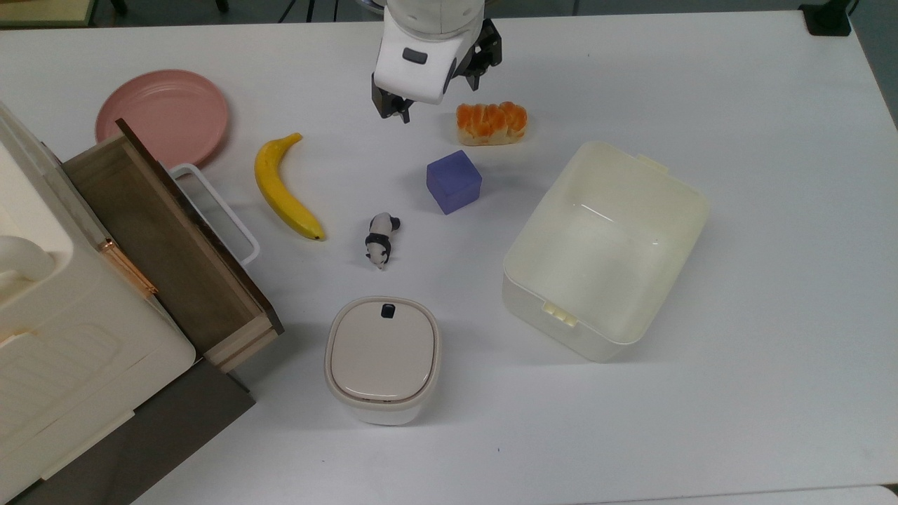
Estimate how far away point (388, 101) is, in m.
0.668
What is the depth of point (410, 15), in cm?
52.1
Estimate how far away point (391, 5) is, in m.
0.533
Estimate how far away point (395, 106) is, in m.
0.701
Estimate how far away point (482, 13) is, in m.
0.555
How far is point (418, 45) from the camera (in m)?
0.558
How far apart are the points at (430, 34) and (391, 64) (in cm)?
4.3
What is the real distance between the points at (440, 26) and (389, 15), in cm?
5.2
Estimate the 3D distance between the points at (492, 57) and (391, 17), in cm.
18.0
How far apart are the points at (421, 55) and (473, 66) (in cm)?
16.0
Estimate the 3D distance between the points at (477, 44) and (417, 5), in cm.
17.2
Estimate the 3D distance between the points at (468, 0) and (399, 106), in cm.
20.3
